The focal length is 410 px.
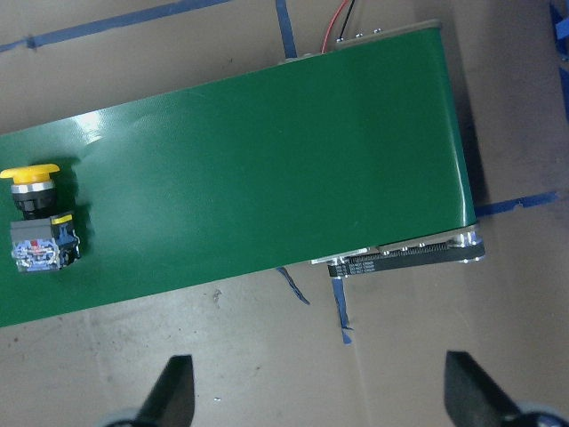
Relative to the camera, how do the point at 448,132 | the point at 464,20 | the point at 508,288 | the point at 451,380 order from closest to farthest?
the point at 451,380 → the point at 448,132 → the point at 464,20 → the point at 508,288

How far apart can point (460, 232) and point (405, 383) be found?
0.182 m

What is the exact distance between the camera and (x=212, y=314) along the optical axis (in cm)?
41.0

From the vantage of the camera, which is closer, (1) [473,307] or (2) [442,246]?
(2) [442,246]

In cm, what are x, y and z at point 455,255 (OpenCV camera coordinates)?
(13.2, 3.3, 32.4)

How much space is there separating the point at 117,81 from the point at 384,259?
29.1 cm

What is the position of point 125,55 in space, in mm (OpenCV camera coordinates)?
(-149, -146, 383)

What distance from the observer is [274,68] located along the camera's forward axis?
0.312m

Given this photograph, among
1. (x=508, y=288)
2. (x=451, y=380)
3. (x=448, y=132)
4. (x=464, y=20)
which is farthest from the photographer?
(x=508, y=288)

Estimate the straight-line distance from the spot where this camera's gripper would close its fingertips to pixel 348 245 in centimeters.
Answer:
17.0

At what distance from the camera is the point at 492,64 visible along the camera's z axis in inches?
14.71

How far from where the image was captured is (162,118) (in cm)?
32.0

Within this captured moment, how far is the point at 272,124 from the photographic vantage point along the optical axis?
318mm

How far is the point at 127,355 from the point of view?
417mm

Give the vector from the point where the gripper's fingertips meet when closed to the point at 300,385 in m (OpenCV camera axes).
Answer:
(0.003, 0.115, 0.255)

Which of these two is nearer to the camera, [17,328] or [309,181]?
[309,181]

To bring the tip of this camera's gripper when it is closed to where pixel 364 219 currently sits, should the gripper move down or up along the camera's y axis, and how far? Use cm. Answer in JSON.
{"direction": "up", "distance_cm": 5.3}

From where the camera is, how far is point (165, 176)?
32.5 centimetres

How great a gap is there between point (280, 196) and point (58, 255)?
0.571ft

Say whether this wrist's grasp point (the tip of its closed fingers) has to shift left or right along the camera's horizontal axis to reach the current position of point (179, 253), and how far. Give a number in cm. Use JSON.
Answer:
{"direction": "left", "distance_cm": 9.7}

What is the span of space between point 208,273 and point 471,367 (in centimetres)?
23.4

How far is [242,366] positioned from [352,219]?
0.657ft

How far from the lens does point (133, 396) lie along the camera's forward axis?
0.422m

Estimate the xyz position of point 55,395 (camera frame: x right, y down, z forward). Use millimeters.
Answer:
(-238, 188, 425)

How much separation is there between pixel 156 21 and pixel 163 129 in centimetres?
12.7

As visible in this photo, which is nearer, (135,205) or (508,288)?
(135,205)

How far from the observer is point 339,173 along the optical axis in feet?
1.050
